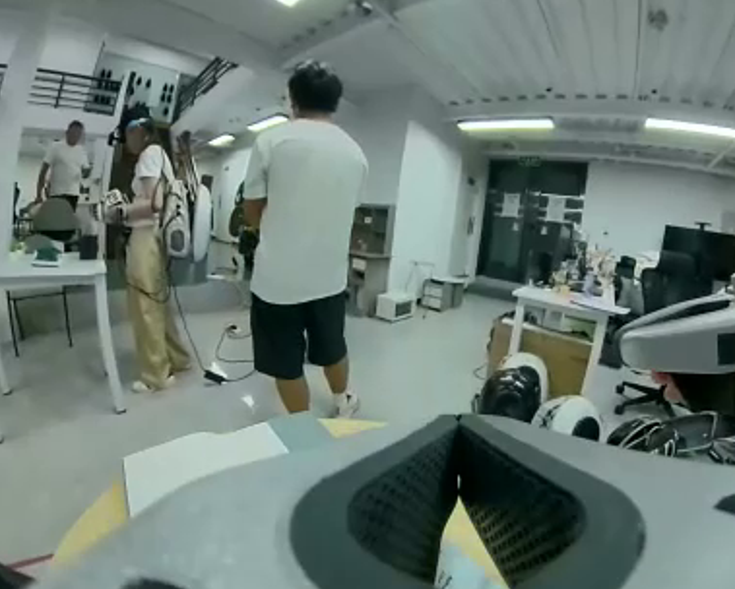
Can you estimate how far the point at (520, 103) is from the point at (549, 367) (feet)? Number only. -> 10.7
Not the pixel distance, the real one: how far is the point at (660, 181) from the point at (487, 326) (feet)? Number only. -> 12.1
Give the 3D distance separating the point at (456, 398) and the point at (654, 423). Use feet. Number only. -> 4.3
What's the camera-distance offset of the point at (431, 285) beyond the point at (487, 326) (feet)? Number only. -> 1.8
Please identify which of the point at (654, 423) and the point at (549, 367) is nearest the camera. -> point at (654, 423)
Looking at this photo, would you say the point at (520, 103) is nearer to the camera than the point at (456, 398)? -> no
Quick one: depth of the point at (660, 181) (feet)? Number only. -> 9.3
